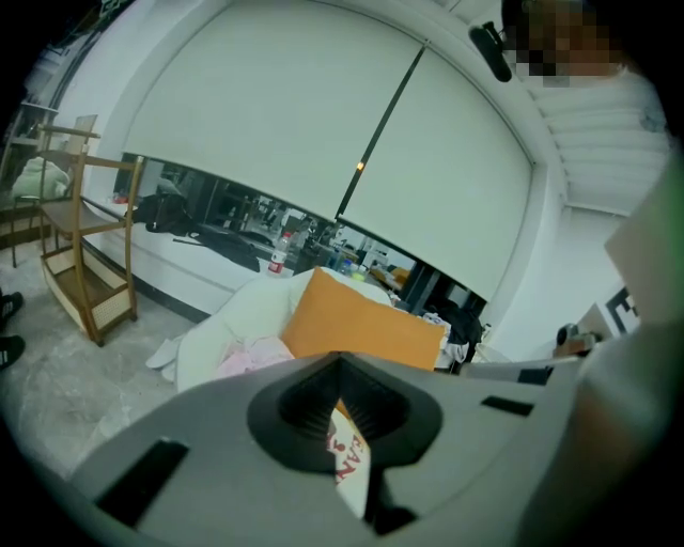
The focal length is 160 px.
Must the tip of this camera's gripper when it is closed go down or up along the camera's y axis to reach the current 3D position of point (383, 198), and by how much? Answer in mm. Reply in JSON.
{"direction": "up", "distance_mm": 465}

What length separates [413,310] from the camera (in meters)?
1.154

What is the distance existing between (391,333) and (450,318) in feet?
3.164

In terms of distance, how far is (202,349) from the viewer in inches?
11.44

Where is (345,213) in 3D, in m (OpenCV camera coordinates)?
(0.017, -0.316, 0.815)

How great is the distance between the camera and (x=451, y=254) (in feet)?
3.323

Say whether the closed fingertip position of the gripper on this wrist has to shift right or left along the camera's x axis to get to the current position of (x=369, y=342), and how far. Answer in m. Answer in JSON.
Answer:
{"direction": "right", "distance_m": 0.066}

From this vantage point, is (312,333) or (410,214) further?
(410,214)

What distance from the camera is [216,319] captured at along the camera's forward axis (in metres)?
0.371

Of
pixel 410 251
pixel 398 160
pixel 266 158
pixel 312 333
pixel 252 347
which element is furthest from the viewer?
pixel 410 251

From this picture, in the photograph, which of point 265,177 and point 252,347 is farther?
point 265,177

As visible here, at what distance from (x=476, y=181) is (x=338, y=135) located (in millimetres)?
1010

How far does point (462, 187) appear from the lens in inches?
34.35

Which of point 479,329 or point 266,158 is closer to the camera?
point 266,158

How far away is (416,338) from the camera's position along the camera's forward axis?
0.452 meters

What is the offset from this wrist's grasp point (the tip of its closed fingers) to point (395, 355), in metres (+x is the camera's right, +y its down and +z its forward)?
(0.144, 0.181, 0.309)

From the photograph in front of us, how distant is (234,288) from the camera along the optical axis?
2.062ft

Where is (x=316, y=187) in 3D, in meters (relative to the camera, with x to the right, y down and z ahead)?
(-0.128, -0.431, 0.746)

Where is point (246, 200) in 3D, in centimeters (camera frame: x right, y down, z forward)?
(-90.3, -68.8, 130.9)

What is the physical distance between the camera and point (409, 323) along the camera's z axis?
18.47 inches

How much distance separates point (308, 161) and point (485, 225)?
1.346 m

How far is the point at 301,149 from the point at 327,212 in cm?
34.9

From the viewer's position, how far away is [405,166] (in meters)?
0.779

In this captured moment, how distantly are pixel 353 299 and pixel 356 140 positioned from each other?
0.804m

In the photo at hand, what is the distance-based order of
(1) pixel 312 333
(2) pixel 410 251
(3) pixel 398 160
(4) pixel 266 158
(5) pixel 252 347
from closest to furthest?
(5) pixel 252 347 < (1) pixel 312 333 < (4) pixel 266 158 < (3) pixel 398 160 < (2) pixel 410 251

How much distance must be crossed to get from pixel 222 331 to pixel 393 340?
48.0cm

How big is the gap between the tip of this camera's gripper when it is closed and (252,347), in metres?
0.323
